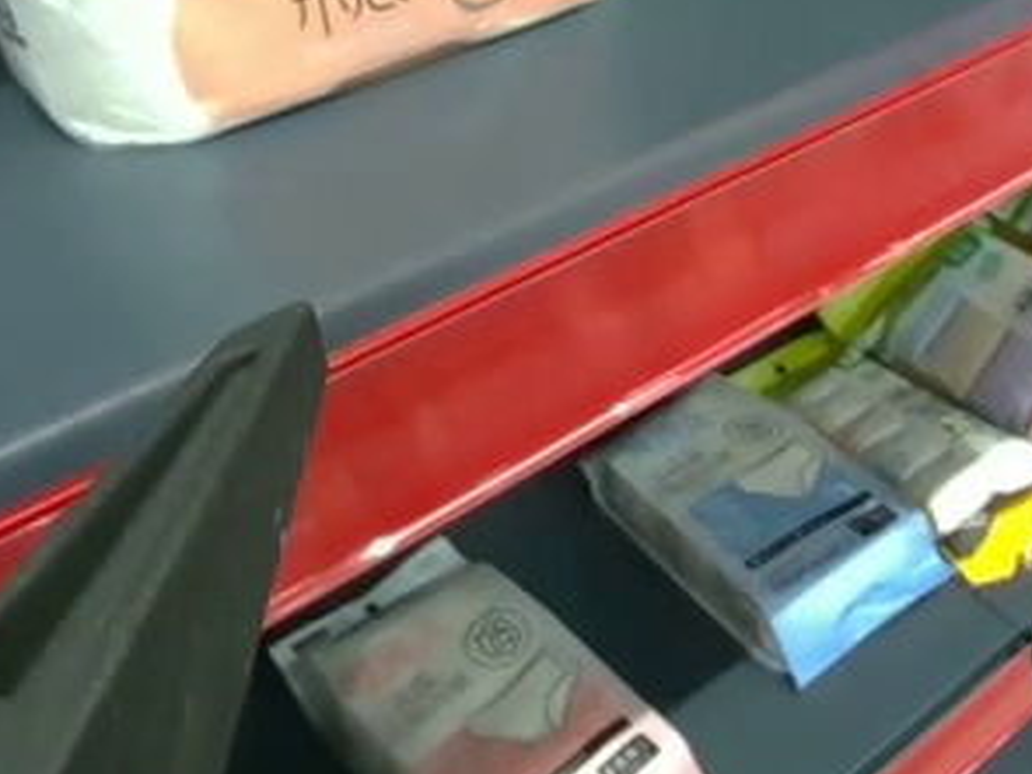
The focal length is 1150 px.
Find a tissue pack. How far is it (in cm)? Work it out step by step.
Location: (771, 523)
Endpoints: (692, 595), (838, 449)
Apparent size = √((838 - 692)² + (595 - 449)²) = 206 px
True size ≈ 12.9 cm
Depth = focal length × true size / apparent size = 1150 × 12.9 / 206 = 72.0 cm
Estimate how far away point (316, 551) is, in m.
0.223
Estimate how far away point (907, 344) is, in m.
0.812
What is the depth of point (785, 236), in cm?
27.7
